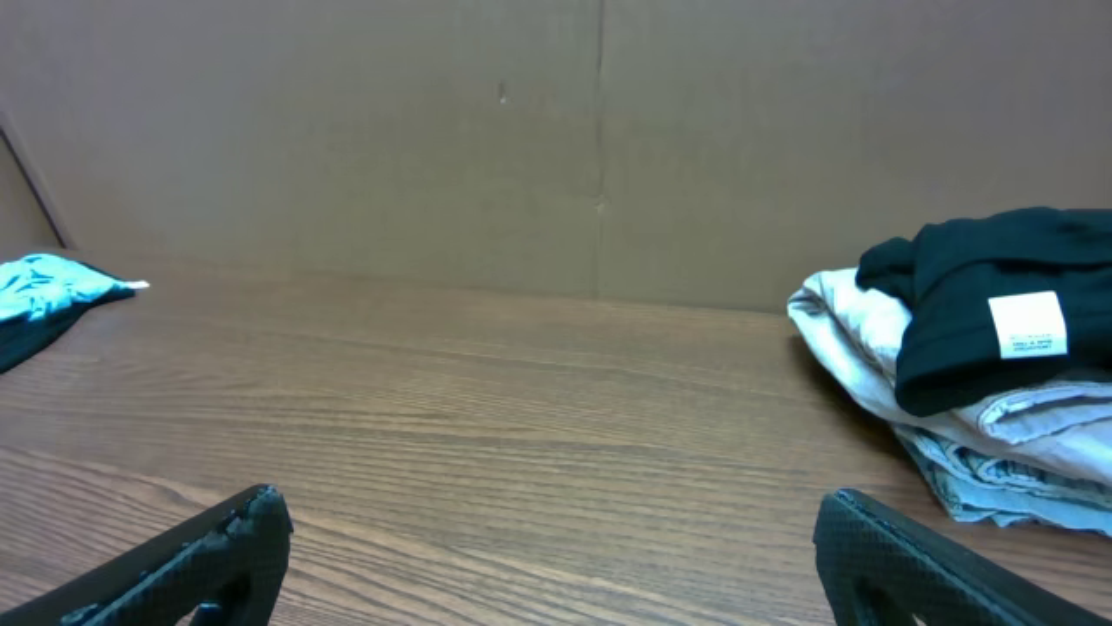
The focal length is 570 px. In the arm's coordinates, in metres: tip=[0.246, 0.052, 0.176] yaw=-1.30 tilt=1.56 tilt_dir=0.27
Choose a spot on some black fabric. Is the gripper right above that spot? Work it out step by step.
Black fabric: pixel (1029, 251)
Spot straight below the gripper: below the image
Error right in the image ≈ 0.286 m
Error up in the image ≈ 0.249 m
Image right, in the arm's axes = (cos(yaw), sin(yaw)) = (cos(-1.30), sin(-1.30)) = (0.267, -0.964)
Image up, in the arm's axes = (-sin(yaw), cos(yaw)) = (0.964, 0.267)
Move = error right · image right + error up · image up = 0.286 · (0.267, -0.964) + 0.249 · (0.964, 0.267) = (0.316, -0.209) m
New position = tip + move = (0.246, 0.052) + (0.316, -0.209) = (0.562, -0.157) m
Distance to move = √(0.316² + (-0.209)²) = 0.379 m
Lined up (within 0.02 m)? 0.379 ≥ 0.02, so no
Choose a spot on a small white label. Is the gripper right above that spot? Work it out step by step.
Small white label: pixel (1029, 320)
Spot straight below the gripper: below the image
Error right in the image ≈ 0.235 m
Error up in the image ≈ 0.177 m
Image right, in the arm's axes = (cos(yaw), sin(yaw)) = (cos(-1.30), sin(-1.30)) = (0.267, -0.964)
Image up, in the arm's axes = (-sin(yaw), cos(yaw)) = (0.964, 0.267)
Move = error right · image right + error up · image up = 0.235 · (0.267, -0.964) + 0.177 · (0.964, 0.267) = (0.233, -0.179) m
New position = tip + move = (0.246, 0.052) + (0.233, -0.179) = (0.479, -0.127) m
Distance to move = √(0.233² + (-0.179)²) = 0.294 m
Lined up (within 0.02 m)? 0.294 ≥ 0.02, so no
